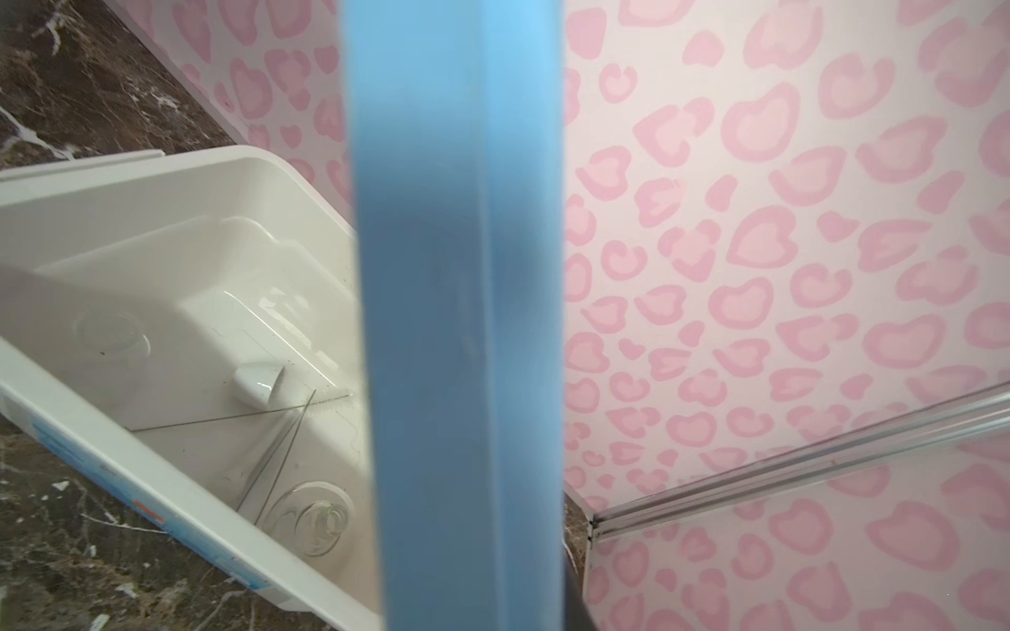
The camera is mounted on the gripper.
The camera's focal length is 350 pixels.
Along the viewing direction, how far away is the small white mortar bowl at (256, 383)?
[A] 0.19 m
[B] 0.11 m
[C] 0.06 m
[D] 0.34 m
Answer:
[D] 0.34 m
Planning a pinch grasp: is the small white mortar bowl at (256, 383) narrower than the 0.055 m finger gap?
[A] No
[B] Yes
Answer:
[B] Yes
